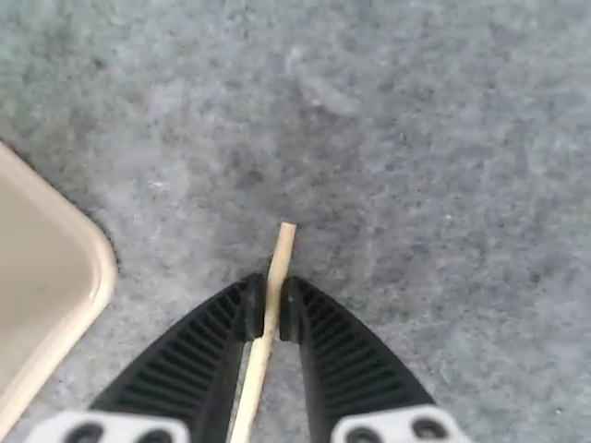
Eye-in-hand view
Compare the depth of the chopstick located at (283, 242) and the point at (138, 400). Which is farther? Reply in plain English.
It's the chopstick located at (283, 242).
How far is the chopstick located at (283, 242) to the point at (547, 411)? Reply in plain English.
Straight line: 3.4in.
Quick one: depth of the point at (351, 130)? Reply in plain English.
Depth: 4.4in.
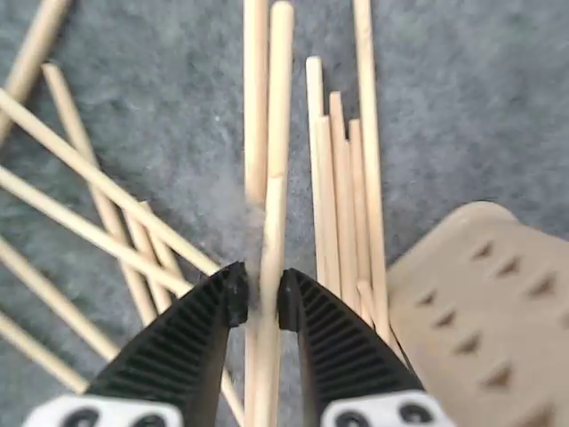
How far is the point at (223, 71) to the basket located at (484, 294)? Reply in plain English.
Straight line: 4.7in.
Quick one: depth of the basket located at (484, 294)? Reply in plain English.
Depth: 5.0in.
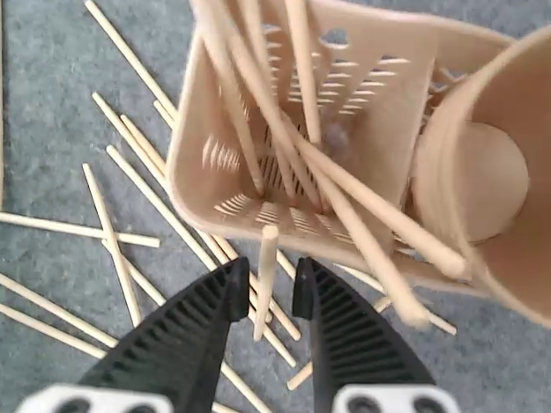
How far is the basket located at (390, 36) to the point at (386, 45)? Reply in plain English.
Straight line: 0.3in.
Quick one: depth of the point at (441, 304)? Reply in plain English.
Depth: 10.8in.
